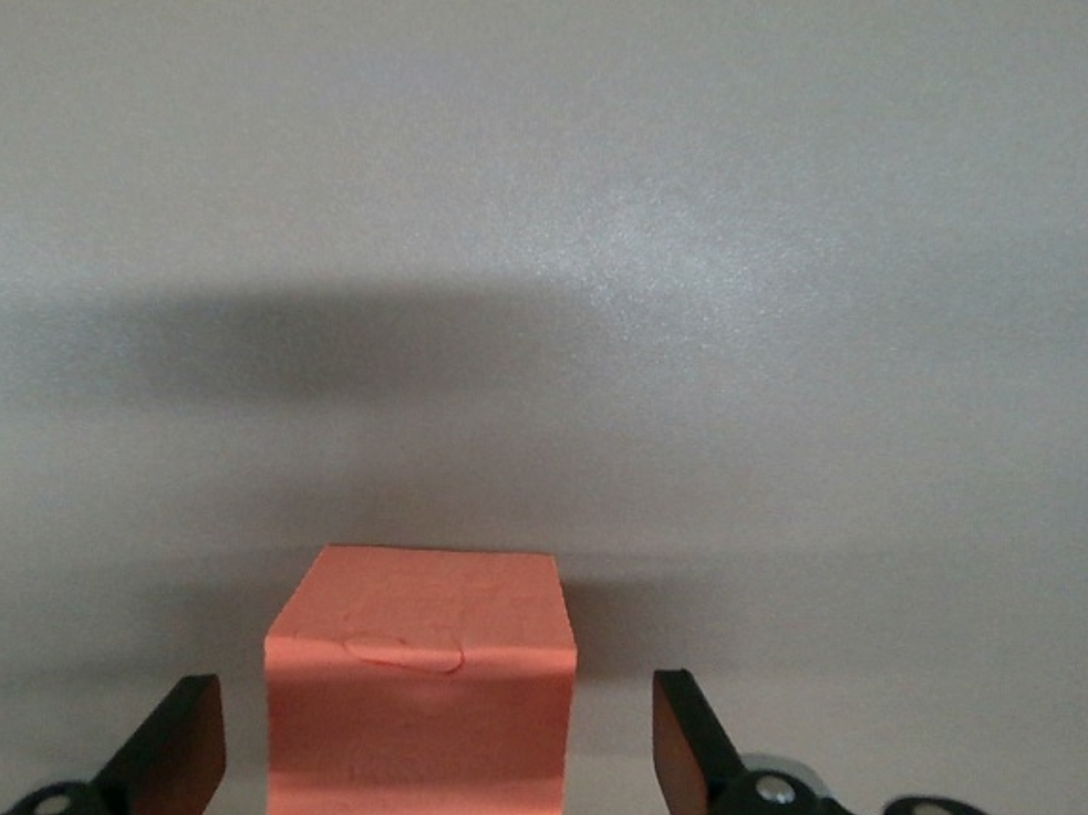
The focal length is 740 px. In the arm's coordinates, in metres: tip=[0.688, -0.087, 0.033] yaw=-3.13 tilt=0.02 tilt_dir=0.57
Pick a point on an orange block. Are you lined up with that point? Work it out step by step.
Orange block: at (421, 666)
Going straight down, the gripper lands at: (439, 685)
Gap right in the image: about -0.003 m
Gap up in the image: about 0.012 m
Image right, in the arm's axes = (cos(yaw), sin(yaw)) = (cos(-3.13), sin(-3.13)) = (-1.000, -0.012)
Image up, in the arm's axes = (-sin(yaw), cos(yaw)) = (0.012, -1.000)
Move = gap right * image right + gap up * image up = -0.003 * (-1.000, -0.012) + 0.012 * (0.012, -1.000) = (0.003, -0.012) m
Target = tip + move = (0.688, -0.087) + (0.003, -0.012) = (0.691, -0.099) m
Distance to move = sqrt(0.003^2 + (-0.012)^2) = 0.012 m
Lined up (within 0.02 m)? 0.012 < 0.02, so yes
